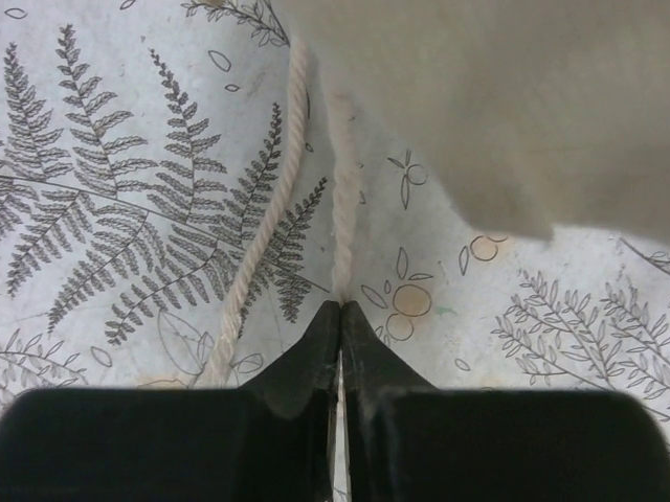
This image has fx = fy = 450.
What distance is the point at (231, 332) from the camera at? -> 15.5 cm from the camera.
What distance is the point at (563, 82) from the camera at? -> 14.2 cm from the camera.
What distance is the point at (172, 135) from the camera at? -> 14.9 cm from the camera.
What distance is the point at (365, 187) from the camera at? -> 14.7 cm from the camera.
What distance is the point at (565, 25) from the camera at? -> 13.8 cm from the camera.
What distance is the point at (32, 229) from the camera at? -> 15.5 cm from the camera.
